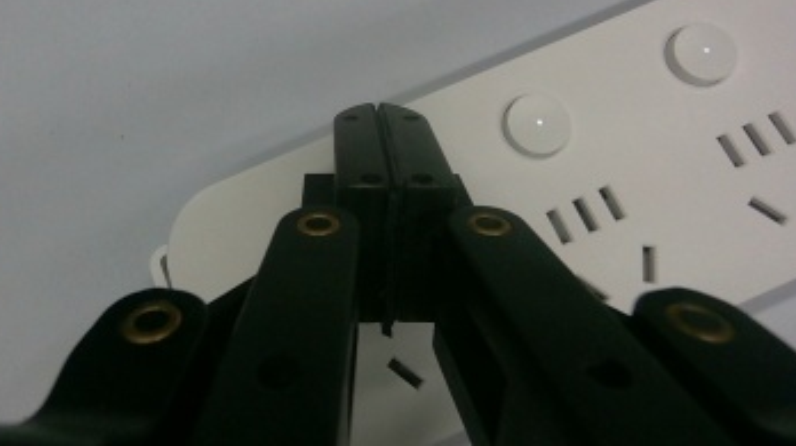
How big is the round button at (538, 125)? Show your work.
True size ≈ 1.5 cm
Opposite edges: (502, 125), (570, 125)
Apparent size = 570 − 502 = 68 px
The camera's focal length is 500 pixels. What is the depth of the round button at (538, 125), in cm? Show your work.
Distance from the camera = focal length × true size ÷ apparent size = 500 × 1.5 ÷ 68 = 11.0 cm
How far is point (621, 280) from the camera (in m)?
0.103
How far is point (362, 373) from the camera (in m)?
0.101
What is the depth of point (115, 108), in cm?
15.3
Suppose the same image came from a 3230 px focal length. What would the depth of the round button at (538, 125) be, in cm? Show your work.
Distance from the camera = focal length × true size ÷ apparent size = 3230 × 1.5 ÷ 68 = 71.2 cm
